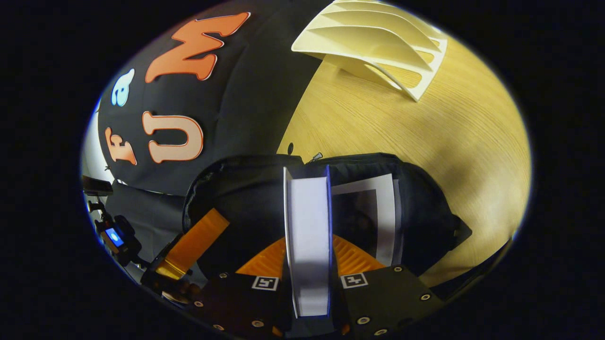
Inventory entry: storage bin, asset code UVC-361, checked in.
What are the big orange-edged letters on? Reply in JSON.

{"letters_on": "black fabric"}

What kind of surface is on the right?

It is a pale, wood-grained tabletop.

For this image, determine the depth of the pale wooden table at pixel [425, 156]. Answer in a sentence.

The range from the camera to the pale wooden table at pixel [425, 156] is 15.6 cm.

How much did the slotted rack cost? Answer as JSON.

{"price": null, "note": "can't tell from the photo"}

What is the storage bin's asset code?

The storage bin's asset code is UVC-361.

